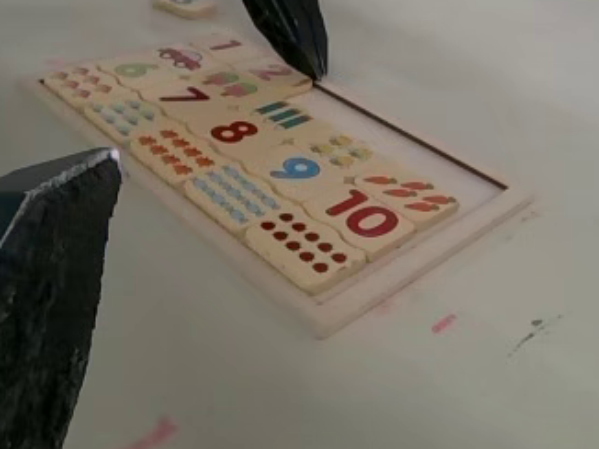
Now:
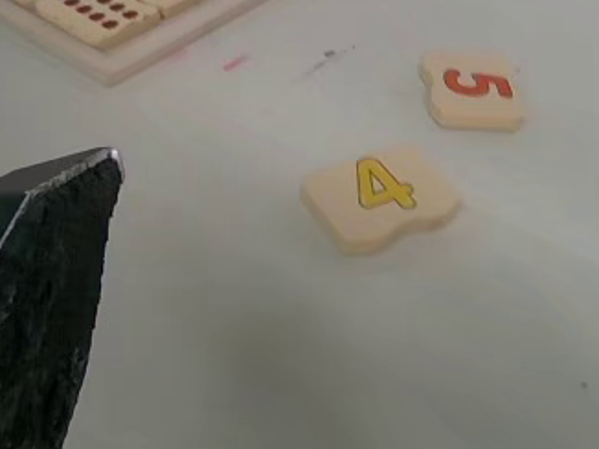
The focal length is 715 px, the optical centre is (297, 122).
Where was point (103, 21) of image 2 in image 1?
[314, 262]
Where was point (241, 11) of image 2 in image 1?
[444, 263]
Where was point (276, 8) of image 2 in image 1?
[477, 261]
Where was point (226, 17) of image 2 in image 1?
[430, 268]
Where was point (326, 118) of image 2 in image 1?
[549, 409]
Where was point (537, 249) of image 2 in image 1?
out of view
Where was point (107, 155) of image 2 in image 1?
on the gripper
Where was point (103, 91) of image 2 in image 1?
[320, 346]
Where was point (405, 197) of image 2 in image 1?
out of view
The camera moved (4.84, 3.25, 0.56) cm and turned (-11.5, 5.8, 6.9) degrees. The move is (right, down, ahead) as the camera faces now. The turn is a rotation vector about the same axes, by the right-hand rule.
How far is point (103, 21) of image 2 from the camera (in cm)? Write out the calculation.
Match in image 1: (314, 262)
Lens distortion: small
With the camera's turn undone = (314, 262) rotated by (11.5, -5.8, -6.9) degrees = (250, 118)
Disparity in x = 250 − 103 = 147 px
Pixels from centre = 250 − 297 = -47 px
Depth = (focal length × move right − pixels from centre × move ahead) ÷ disparity = (715 × 4.84 − (-47) × 0.56) ÷ 147 = (3460.6 − (-26.32)) ÷ 147 = 3486.92 ÷ 147 = 23.7 cm
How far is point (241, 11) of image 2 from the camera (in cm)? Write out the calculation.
Match in image 1: (444, 263)
Lens distortion: small
With the camera's turn undone = (444, 263) rotated by (11.5, -5.8, -6.9) degrees = (375, 103)
Disparity in x = 375 − 241 = 134 px
Pixels from centre = 375 − 297 = 78 px
Depth = (focal length × move right − pixels from centre × move ahead) ÷ disparity = (715 × 4.84 − 78 × 0.56) ÷ 134 = (3460.6 − 43.68) ÷ 134 = 3416.92 ÷ 134 = 25.5 cm
